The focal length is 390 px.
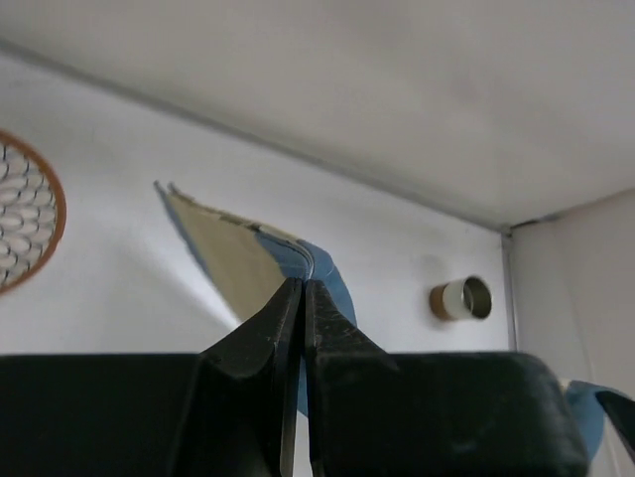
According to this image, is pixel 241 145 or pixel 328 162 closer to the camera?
pixel 241 145

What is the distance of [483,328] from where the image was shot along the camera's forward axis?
2.521 ft

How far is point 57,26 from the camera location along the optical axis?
0.451 meters

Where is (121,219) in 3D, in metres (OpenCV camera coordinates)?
(-0.252, -0.032, 0.490)

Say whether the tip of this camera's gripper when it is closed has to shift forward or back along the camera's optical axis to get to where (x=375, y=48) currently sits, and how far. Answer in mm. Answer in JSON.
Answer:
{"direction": "forward", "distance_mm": 293}

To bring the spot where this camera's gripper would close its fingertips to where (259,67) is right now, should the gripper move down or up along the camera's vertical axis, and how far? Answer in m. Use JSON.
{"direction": "up", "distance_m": 0.239}

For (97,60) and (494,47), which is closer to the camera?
(494,47)

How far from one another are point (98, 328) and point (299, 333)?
1.458ft

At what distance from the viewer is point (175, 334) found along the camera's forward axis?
0.487 m

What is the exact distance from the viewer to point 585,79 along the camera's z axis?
0.461 meters

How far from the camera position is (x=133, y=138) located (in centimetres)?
52.4

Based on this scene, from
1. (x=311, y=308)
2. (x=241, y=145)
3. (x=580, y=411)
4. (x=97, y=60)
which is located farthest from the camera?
(x=241, y=145)

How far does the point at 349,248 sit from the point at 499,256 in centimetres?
39.6

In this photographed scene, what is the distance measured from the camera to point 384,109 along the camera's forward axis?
54.4 cm

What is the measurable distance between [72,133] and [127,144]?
63 millimetres

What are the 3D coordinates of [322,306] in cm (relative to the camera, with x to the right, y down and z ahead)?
(0.1, 1.8, 11.0)

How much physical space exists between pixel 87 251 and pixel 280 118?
319 mm

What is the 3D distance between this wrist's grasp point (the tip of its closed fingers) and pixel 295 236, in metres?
0.462

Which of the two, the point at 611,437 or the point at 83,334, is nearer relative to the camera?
the point at 83,334

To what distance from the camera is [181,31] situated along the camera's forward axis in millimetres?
443

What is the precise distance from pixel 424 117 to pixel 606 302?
535 millimetres

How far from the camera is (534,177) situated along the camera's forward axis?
0.682 meters

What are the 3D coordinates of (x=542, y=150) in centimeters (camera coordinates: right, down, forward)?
(34.9, -14.7, 60.5)

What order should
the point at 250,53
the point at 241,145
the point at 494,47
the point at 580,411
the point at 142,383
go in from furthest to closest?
the point at 241,145 > the point at 250,53 > the point at 494,47 > the point at 580,411 > the point at 142,383

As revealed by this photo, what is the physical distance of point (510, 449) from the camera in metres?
0.029

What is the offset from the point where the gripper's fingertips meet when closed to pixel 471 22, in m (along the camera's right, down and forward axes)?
(0.164, -0.247, 0.251)

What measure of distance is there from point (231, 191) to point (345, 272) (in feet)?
0.731
